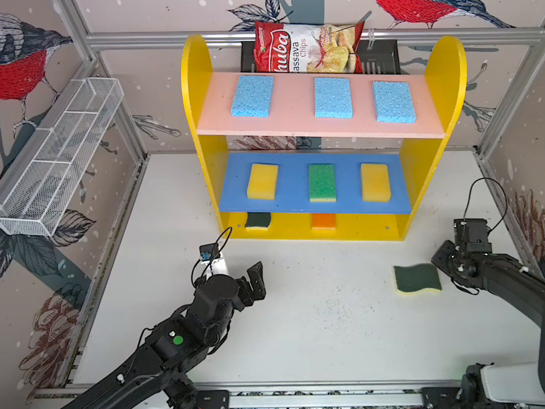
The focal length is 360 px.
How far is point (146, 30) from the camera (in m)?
0.940
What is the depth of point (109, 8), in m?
0.909
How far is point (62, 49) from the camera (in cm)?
87.9
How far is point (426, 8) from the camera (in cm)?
92.0
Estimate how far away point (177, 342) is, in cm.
57.2
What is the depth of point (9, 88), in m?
0.729
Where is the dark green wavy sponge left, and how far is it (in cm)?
(254, 219), 102.7 cm
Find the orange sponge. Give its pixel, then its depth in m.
(320, 221), 1.025 m
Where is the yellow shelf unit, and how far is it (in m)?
(312, 161), 0.999 m
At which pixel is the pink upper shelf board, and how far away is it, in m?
(293, 113), 0.740 m
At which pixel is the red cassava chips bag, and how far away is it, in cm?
(279, 47), 88.1 cm
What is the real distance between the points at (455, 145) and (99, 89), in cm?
113.9
